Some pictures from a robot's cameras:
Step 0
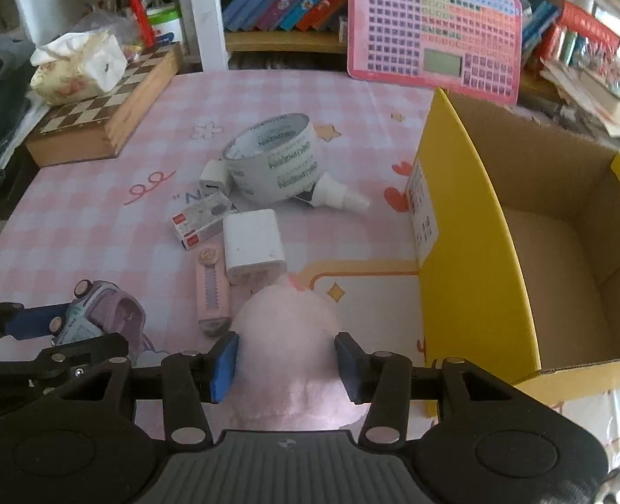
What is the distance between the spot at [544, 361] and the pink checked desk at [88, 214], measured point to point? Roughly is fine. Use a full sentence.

A straight line from the spot at [544, 361] to the pink checked desk at [88, 214] would be 18 in long.

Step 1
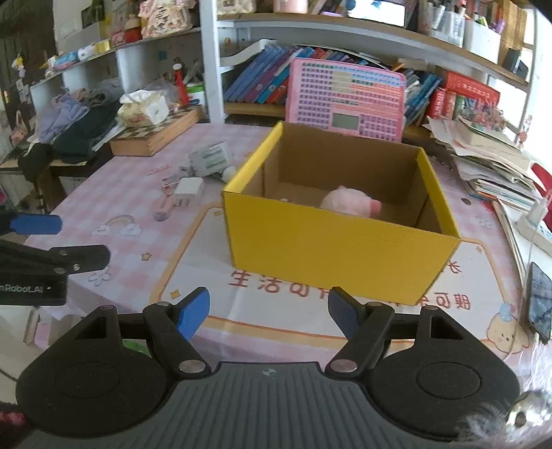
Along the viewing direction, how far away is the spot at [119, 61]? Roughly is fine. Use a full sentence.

From the lens, the spot at [119, 61] is about 27 in away.

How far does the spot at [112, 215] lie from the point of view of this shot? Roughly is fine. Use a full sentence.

The camera is separated from the spot at [112, 215] by 16 in.

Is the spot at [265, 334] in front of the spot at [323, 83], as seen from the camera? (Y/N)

Y

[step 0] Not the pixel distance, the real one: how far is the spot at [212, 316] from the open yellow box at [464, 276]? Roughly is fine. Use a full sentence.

A straight line from the spot at [212, 316] to the open yellow box at [464, 276] would be 7 in long.

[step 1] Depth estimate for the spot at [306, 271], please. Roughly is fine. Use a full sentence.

The spot at [306, 271] sits 11 in from the camera.

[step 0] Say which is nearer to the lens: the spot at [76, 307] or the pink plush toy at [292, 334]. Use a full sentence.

Of the spot at [76, 307] and the pink plush toy at [292, 334], the one in front from the camera's view is the pink plush toy at [292, 334].

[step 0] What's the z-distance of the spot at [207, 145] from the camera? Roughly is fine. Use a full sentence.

From where the picture was taken, the spot at [207, 145] is about 14 in away.

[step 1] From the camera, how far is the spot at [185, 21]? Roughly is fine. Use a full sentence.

The range from the camera to the spot at [185, 21] is 21 in.

